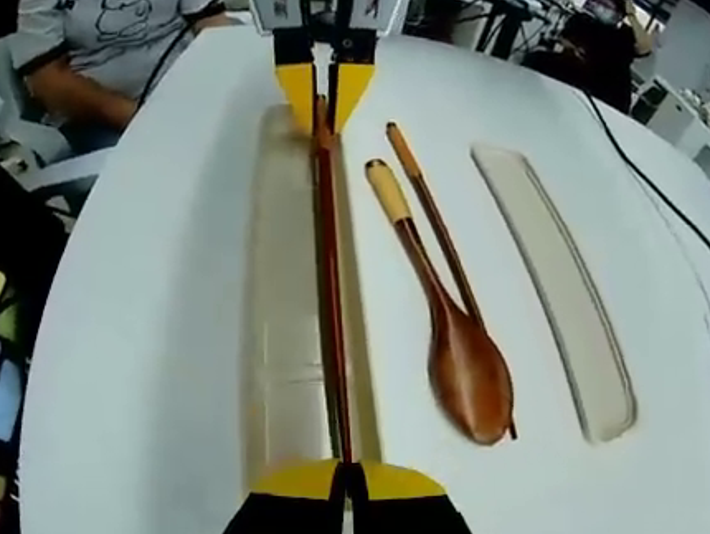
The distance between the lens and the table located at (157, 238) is 0.17 metres.
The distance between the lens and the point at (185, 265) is 0.16 metres.
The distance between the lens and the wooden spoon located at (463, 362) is 0.15 metres.
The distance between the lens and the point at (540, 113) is 0.35 metres.
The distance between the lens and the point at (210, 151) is 0.22 metres.
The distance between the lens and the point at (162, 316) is 0.15 metres.
